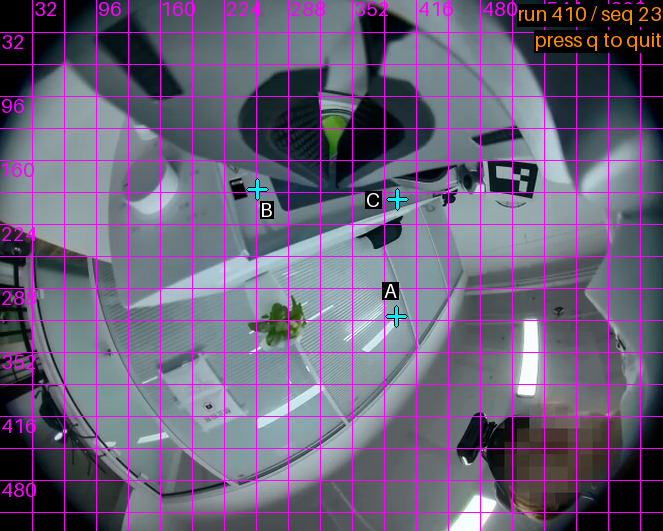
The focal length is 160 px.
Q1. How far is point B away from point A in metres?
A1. 1.56

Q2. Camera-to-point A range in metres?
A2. 1.39

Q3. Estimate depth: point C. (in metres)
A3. 0.20

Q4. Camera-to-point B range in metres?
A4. 0.13

